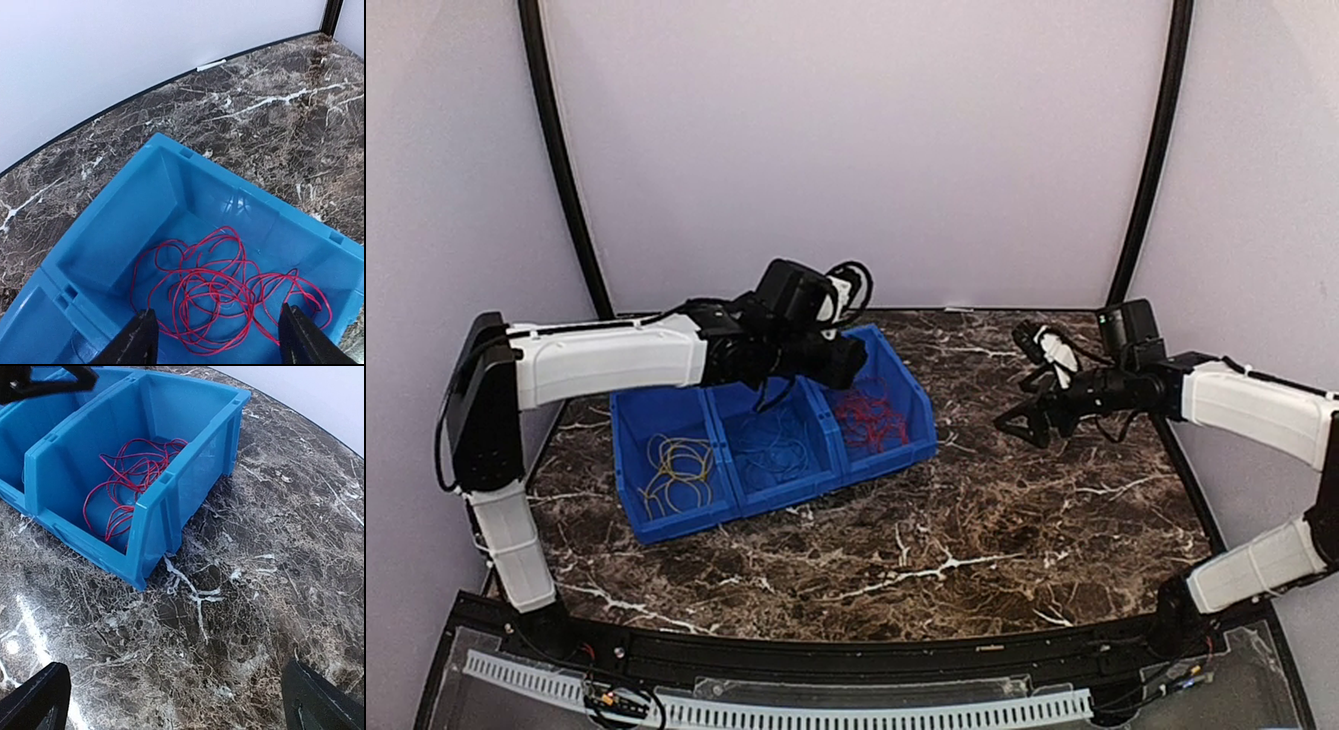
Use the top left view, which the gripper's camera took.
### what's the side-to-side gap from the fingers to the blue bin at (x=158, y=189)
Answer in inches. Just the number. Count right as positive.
-2.2

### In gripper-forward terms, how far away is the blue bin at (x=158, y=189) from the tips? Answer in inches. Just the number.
6.4

